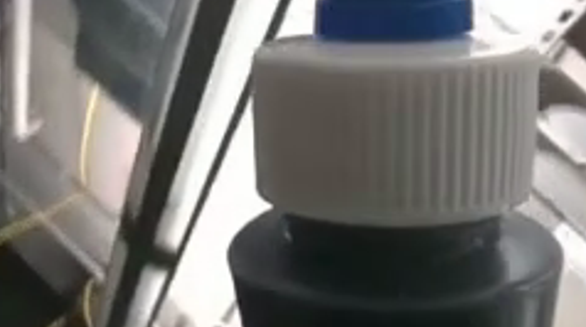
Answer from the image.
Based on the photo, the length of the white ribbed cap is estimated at three centimetres.
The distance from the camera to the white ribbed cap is seven centimetres.
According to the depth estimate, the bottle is seven centimetres from the camera.
